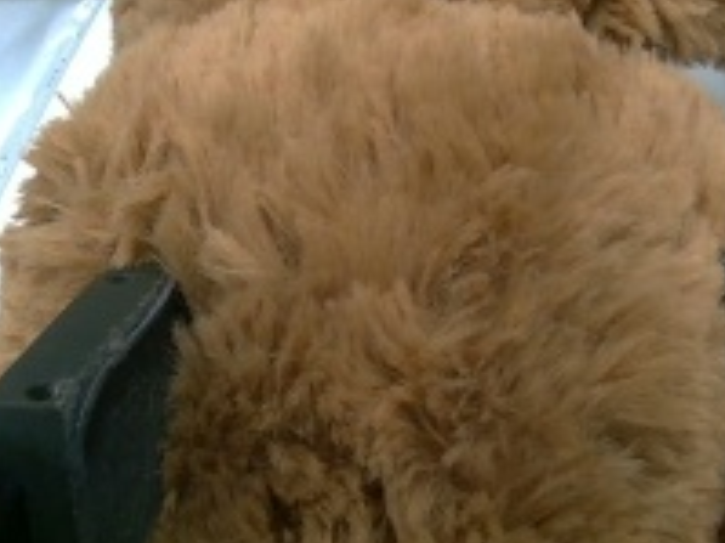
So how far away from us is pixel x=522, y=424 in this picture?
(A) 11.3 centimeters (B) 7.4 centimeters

B

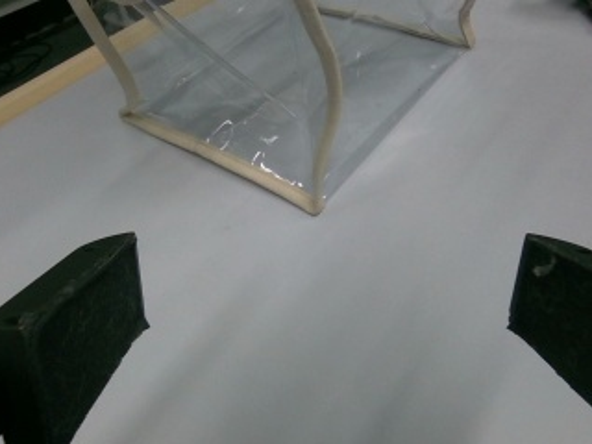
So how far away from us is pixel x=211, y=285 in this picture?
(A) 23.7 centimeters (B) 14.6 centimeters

A

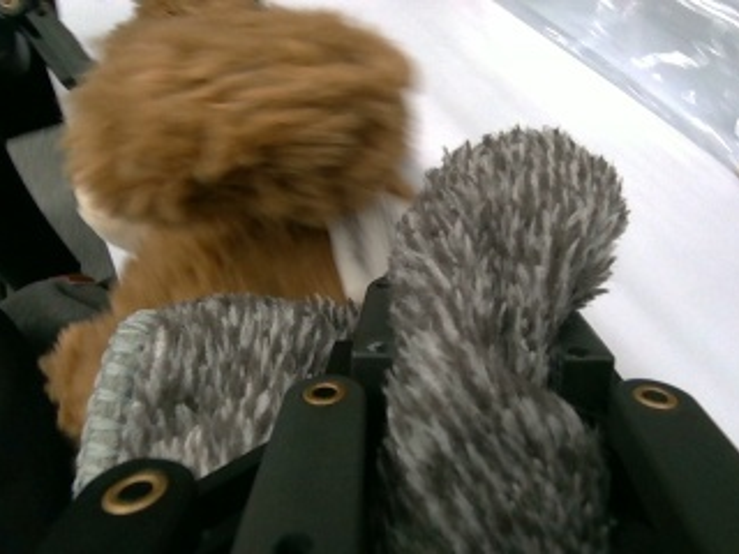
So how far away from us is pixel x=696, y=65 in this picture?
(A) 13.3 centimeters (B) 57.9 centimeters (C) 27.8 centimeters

C

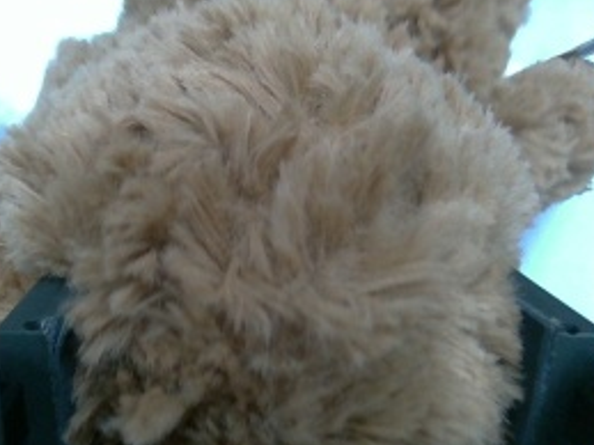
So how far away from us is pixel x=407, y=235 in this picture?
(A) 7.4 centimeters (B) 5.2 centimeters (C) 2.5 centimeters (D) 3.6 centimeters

A

